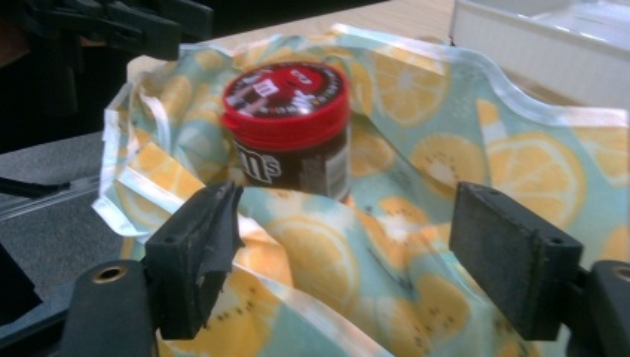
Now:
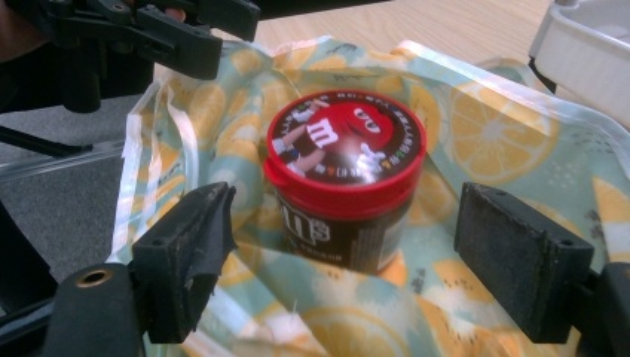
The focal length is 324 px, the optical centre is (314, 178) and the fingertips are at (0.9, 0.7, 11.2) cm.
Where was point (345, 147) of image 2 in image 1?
[283, 94]
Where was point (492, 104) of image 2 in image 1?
[400, 58]
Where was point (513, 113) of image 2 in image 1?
[415, 62]
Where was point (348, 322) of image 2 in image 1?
[296, 226]
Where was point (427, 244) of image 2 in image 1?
[373, 188]
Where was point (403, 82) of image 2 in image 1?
[340, 60]
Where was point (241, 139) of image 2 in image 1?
[204, 109]
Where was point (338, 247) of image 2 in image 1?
[289, 181]
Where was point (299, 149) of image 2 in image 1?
[248, 100]
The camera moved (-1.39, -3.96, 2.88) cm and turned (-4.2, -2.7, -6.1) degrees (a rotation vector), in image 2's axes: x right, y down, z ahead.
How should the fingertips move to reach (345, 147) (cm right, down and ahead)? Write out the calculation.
Same point in image 1: (283, 94)
Lens distortion: small
With the camera's turn undone = (283, 94) rotated by (4.2, 2.7, 6.1) degrees = (308, 66)
Parallax in y = 66 - 147 = -81 px
Pixels from centre = 66 - 178 = -112 px
Depth = (focal length * move down - pixels from centre * move ahead) / parallax = (324 * (-3.96) - (-112) * 2.88) / (-81) = (-1283.04 - (-322.56)) / (-81) = -960.48 / (-81) = 11.9 cm
Right of the camera = (x - centre x) * depth / focal length = (345 - 314) * 11.9 / 324 = 1.1 cm
Down from the camera = (y - centre y) * depth / focal length = (147 - 178) * 11.9 / 324 = -1.1 cm
Offset = (right, down, depth) - fingertips = (1.1, -1.1, 11.9) - (0.9, 0.7, 11.2) = (0.2, -1.8, 0.7) cm
If I closed now, would that point be between the fingertips? maybe
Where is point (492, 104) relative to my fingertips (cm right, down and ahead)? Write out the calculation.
Same point in image 1: (400, 58)
Lens distortion: small
With the camera's turn undone = (400, 58) rotated by (4.2, 2.7, 6.1) degrees = (434, 39)
Parallax in y = 39 - 104 = -65 px
Pixels from centre = 39 - 178 = -139 px
Depth = (focal length * move down - pixels from centre * move ahead) / parallax = (324 * (-3.96) - (-139) * 2.88) / (-65) = (-1283.04 - (-400.32)) / (-65) = -882.72 / (-65) = 13.6 cm
Right of the camera = (x - centre x) * depth / focal length = (492 - 314) * 13.6 / 324 = 7.5 cm
Down from the camera = (y - centre y) * depth / focal length = (104 - 178) * 13.6 / 324 = -3.1 cm
Offset = (right, down, depth) - fingertips = (7.5, -3.1, 13.6) - (0.9, 0.7, 11.2) = (6.6, -3.8, 2.4) cm
If I closed now, would that point be between the fingertips? no
